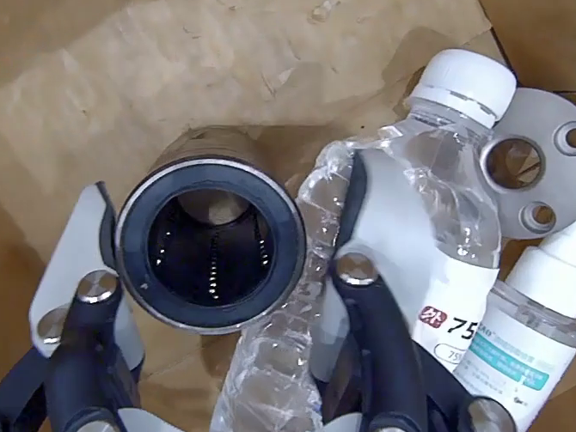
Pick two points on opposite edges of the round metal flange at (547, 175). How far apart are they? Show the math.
Real size ≈ 5.3 cm
Opposite edges: (516, 89), (566, 227)
Size in pixels = sqrt((566 - 516)^2 + (227 - 89)^2) = 147 px
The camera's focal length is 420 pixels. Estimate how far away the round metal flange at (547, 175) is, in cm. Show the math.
Distance = focal length * real size / size in pixels = 420 * 5.3 / 147 = 15.1 cm
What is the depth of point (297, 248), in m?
0.113
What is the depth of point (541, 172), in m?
0.146
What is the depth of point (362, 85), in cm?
16.7
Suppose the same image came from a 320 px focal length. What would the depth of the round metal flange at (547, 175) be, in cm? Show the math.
Distance = focal length * real size / size in pixels = 320 * 5.3 / 147 = 11.5 cm
